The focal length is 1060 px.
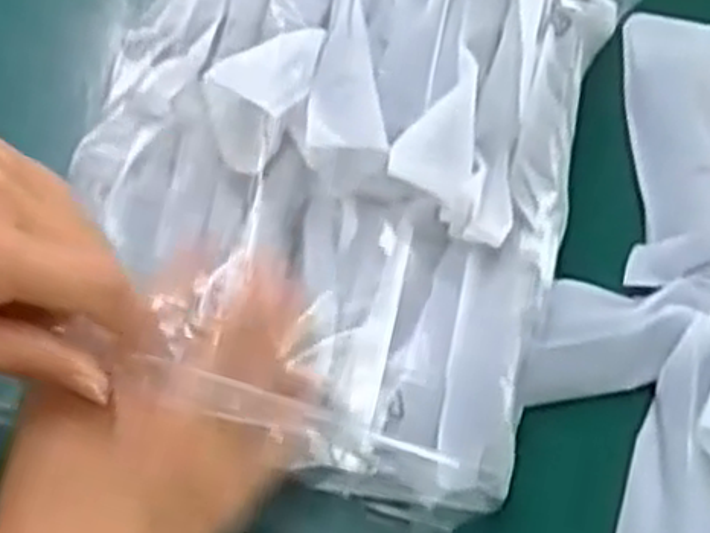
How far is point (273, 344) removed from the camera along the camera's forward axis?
36.8cm

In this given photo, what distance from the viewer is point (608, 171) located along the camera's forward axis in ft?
1.674

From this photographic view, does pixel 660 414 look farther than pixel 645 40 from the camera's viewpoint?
No

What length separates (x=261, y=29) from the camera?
0.442 m

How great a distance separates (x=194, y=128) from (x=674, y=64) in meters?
0.233

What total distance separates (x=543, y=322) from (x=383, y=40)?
0.142m

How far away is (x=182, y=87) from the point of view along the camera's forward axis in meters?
0.449

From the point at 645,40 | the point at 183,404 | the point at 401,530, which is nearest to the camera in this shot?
the point at 183,404

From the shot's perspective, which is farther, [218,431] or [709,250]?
[709,250]

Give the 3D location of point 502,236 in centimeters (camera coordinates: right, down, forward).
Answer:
(5.8, -1.2, 42.9)

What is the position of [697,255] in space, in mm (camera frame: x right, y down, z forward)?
(148, -5, 474)

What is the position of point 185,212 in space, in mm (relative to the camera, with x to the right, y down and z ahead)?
(-76, -24, 473)

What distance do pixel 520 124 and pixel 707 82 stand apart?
11.9 centimetres

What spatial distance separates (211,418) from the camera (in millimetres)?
353

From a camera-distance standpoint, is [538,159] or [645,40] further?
[645,40]

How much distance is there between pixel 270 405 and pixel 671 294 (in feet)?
0.682

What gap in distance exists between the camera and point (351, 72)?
17.34 inches

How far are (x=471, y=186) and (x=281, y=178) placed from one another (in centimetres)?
8.5

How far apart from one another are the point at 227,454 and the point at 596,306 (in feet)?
0.615

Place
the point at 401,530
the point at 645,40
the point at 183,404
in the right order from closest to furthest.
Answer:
the point at 183,404
the point at 401,530
the point at 645,40

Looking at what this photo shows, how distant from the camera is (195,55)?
1.470ft

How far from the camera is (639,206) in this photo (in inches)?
19.54

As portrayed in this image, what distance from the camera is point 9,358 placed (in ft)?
1.051
